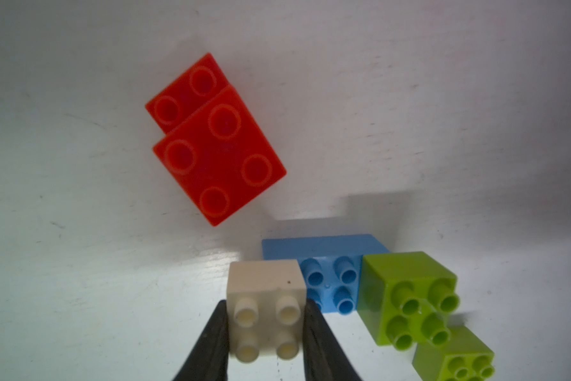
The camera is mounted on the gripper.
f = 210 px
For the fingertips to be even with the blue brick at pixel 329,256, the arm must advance 0.5 inches.
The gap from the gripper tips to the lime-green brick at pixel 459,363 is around 4.5 inches.
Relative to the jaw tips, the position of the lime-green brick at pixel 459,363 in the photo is lower.
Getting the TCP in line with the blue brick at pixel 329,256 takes 1.1 inches right and 0.7 inches up.
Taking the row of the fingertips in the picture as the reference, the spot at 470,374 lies below it.
